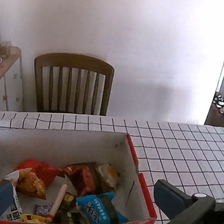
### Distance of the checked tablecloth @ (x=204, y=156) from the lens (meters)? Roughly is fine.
Roughly 0.57 meters.

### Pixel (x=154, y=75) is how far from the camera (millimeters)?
The depth is 1280 millimeters.

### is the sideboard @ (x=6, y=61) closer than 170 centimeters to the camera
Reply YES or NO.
YES

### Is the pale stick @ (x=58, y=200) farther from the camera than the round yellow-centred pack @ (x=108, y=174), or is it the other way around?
It would be the round yellow-centred pack.

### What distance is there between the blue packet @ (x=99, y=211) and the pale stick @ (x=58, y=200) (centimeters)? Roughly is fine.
Just about 8 centimeters.

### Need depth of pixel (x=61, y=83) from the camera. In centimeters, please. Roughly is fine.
120 centimeters, roughly.

